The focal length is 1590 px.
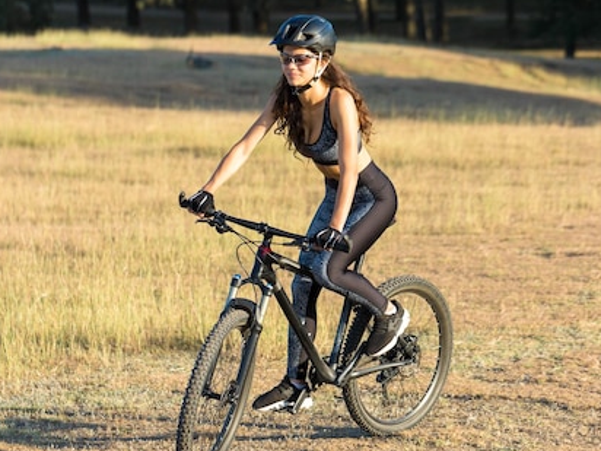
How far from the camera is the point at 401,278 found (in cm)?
784

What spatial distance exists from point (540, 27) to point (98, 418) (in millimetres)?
51800

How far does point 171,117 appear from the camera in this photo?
96.1 feet

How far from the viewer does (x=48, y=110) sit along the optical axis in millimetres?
29306

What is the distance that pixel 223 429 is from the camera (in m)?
6.90

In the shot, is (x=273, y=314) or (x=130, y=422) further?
(x=273, y=314)

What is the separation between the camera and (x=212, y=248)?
49.8 ft

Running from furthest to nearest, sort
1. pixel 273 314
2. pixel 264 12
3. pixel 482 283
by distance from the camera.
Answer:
pixel 264 12 > pixel 482 283 > pixel 273 314

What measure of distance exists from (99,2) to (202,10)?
6.33 meters

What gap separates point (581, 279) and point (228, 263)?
316 cm

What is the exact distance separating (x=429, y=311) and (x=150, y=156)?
50.5 feet

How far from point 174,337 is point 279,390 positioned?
11.6 ft

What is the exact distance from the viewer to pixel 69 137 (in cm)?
2510

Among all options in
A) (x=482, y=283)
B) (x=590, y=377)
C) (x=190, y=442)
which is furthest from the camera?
(x=482, y=283)

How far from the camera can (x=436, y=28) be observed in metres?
60.0

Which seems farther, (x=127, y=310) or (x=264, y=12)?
(x=264, y=12)

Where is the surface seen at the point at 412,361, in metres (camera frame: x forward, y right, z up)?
(7.86, 0.55, -0.67)

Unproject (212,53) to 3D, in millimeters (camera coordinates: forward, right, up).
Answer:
(43656, -2416, 4712)

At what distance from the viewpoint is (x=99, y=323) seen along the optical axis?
10.7 meters

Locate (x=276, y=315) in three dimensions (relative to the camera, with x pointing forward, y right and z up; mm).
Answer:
(11256, -170, -639)

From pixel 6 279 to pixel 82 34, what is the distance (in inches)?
1405

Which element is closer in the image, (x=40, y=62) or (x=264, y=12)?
(x=40, y=62)

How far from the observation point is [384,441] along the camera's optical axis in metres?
7.81
